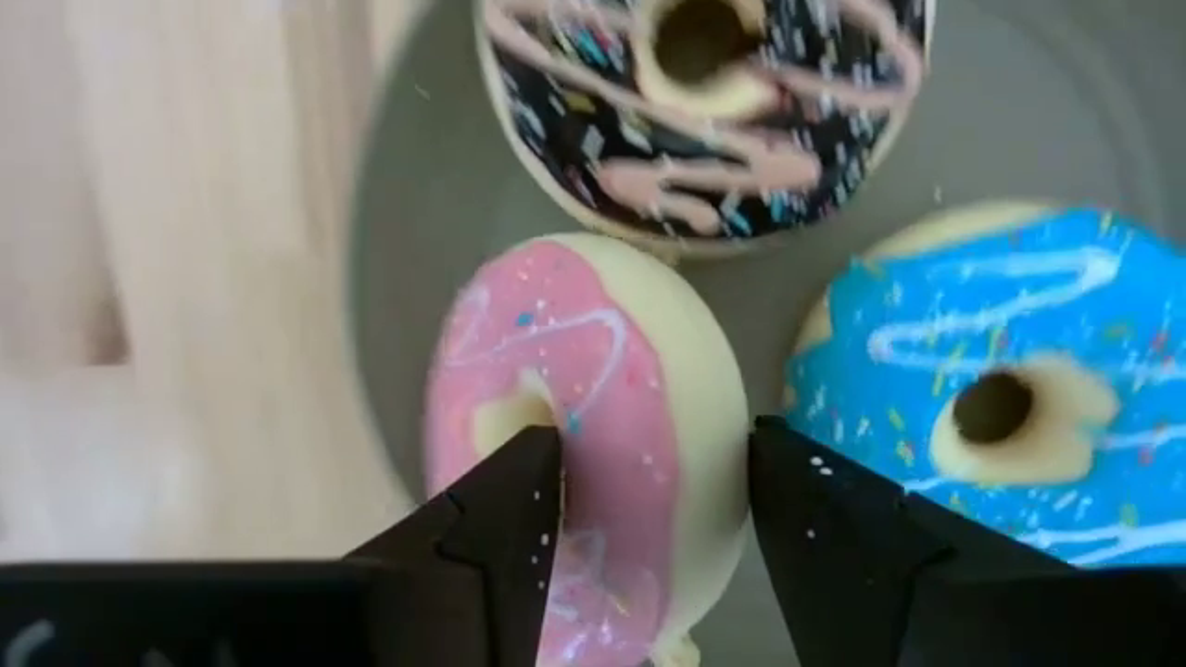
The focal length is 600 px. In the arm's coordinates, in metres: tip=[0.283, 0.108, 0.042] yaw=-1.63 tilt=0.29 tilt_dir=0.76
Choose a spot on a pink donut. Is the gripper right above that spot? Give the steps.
Pink donut: pixel (582, 349)
Going straight down, the gripper lands at: (653, 438)
Gap right in the image ≈ -0.011 m
Gap up in the image ≈ 0.017 m
Image right, in the arm's axes = (cos(yaw), sin(yaw)) = (cos(-1.63), sin(-1.63)) = (-0.059, -0.998)
Image up, in the arm's axes = (-sin(yaw), cos(yaw)) = (0.998, -0.059)
Move = gap right × image right + gap up × image up = -0.011 × (-0.059, -0.998) + 0.017 × (0.998, -0.059) = (0.018, 0.010) m
Target = tip + move = (0.283, 0.108) + (0.018, 0.010) = (0.301, 0.118) m
Distance to move = √(0.018² + 0.010²) = 0.021 m
Lined up (within 0.02 m)? 0.021 ≥ 0.02, so no
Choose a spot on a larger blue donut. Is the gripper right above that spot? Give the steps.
Larger blue donut: pixel (1081, 260)
Going straight down, the gripper lands at: (653, 438)
Gap right in the image ≈ 0.074 m
Gap up in the image ≈ 0.032 m
Image right, in the arm's axes = (cos(yaw), sin(yaw)) = (cos(-1.63), sin(-1.63)) = (-0.059, -0.998)
Image up, in the arm's axes = (-sin(yaw), cos(yaw)) = (0.998, -0.059)
Move = gap right × image right + gap up × image up = 0.074 × (-0.059, -0.998) + 0.032 × (0.998, -0.059) = (0.028, -0.076) m
Target = tip + move = (0.283, 0.108) + (0.028, -0.076) = (0.311, 0.032) m
Distance to move = √(0.028² + (-0.076)²) = 0.081 m
Lined up (within 0.02 m)? 0.081 ≥ 0.02, so no
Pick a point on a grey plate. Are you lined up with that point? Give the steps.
Grey plate: pixel (1047, 121)
Going straight down, the gripper lands at: (653, 438)
Gap right in the image ≈ 0.076 m
Gap up in the image ≈ 0.061 m
Image right, in the arm's axes = (cos(yaw), sin(yaw)) = (cos(-1.63), sin(-1.63)) = (-0.059, -0.998)
Image up, in the arm's axes = (-sin(yaw), cos(yaw)) = (0.998, -0.059)
Move = gap right × image right + gap up × image up = 0.076 × (-0.059, -0.998) + 0.061 × (0.998, -0.059) = (0.056, -0.079) m
Target = tip + move = (0.283, 0.108) + (0.056, -0.079) = (0.339, 0.029) m
Distance to move = √(0.056² + (-0.079)²) = 0.097 m
Lined up (within 0.02 m)? 0.097 ≥ 0.02, so no
